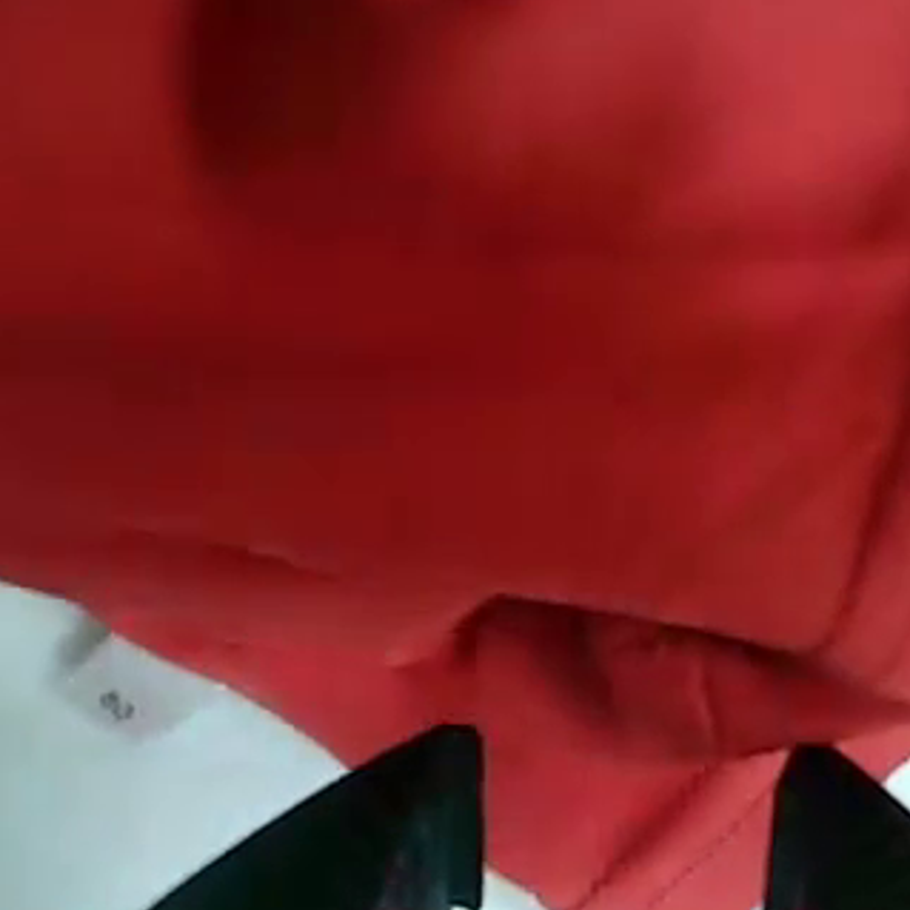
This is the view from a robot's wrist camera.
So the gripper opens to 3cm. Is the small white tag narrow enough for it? yes
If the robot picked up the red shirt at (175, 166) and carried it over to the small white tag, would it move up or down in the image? down
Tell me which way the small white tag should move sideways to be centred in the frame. right
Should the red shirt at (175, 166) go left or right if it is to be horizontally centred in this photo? right
